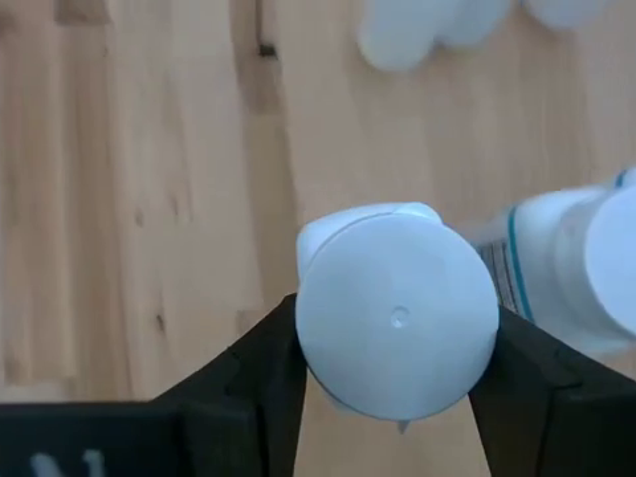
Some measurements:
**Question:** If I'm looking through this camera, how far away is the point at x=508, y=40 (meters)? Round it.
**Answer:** 0.21m.

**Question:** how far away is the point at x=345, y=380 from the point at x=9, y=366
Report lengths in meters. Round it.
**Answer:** 0.30m.

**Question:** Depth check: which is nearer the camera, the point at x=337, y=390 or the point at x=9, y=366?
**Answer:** The point at x=337, y=390.

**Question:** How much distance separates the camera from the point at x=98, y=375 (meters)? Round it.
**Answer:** 0.29m.

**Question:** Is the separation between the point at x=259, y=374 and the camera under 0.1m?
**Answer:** Yes.

